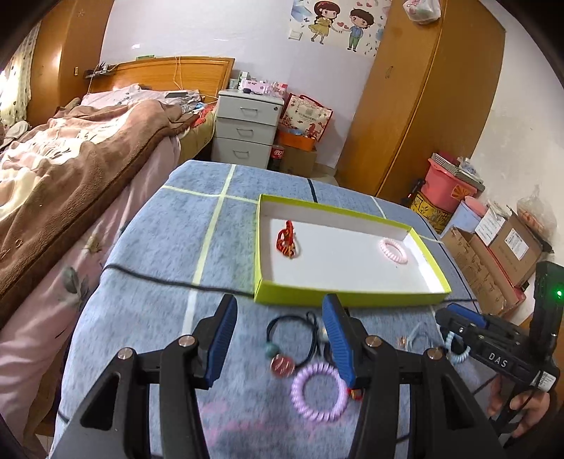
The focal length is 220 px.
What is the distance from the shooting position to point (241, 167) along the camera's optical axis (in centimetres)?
40.4

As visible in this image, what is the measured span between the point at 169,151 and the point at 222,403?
76.6 centimetres

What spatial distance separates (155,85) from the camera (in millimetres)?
1179

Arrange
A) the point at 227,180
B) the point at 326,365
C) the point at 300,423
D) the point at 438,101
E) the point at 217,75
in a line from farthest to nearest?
the point at 217,75, the point at 438,101, the point at 227,180, the point at 326,365, the point at 300,423

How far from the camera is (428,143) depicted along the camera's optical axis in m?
0.869

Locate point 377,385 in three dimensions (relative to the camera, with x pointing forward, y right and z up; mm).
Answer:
(53, 31, -45)

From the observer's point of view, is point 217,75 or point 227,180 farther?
point 217,75

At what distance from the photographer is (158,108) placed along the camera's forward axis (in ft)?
2.178

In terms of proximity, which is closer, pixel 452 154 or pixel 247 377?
pixel 247 377

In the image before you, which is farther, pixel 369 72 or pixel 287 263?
pixel 369 72

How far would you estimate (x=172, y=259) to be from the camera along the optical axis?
209mm

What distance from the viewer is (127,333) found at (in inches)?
5.38

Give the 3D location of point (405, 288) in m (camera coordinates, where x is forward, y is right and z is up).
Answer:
(0.263, 0.177, -0.064)

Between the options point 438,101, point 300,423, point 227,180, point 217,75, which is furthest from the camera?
point 217,75

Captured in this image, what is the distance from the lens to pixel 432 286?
10.79 inches

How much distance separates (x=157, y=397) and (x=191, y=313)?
8.2cm

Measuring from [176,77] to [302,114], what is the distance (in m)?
1.046

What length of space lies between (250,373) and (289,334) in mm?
50

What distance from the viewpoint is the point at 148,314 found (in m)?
0.156

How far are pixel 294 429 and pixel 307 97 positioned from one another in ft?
5.868

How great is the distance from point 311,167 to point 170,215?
1533mm

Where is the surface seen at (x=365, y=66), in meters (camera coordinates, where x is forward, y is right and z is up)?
(1.200, 0.697, 1.416)

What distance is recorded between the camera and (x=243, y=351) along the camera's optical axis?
0.163 metres
